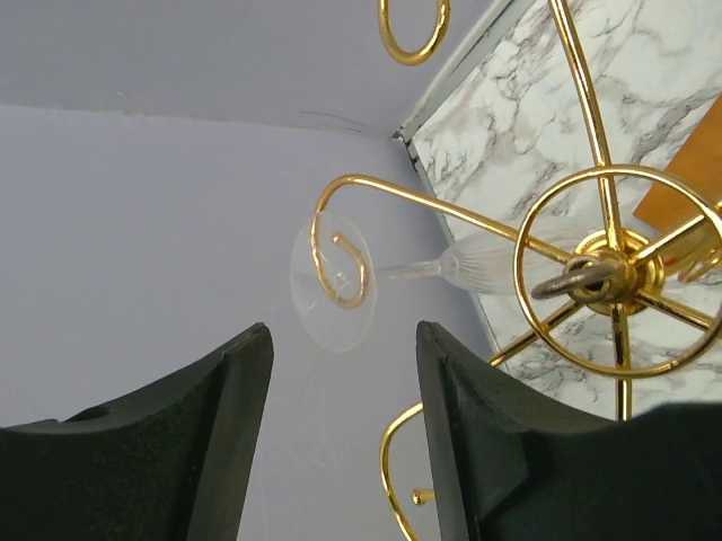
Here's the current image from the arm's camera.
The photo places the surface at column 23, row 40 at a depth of 37.4 centimeters.
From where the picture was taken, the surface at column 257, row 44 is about 46.1 centimeters away.
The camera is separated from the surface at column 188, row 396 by 8.3 centimeters.
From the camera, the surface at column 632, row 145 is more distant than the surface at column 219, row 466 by 30.6 centimeters.
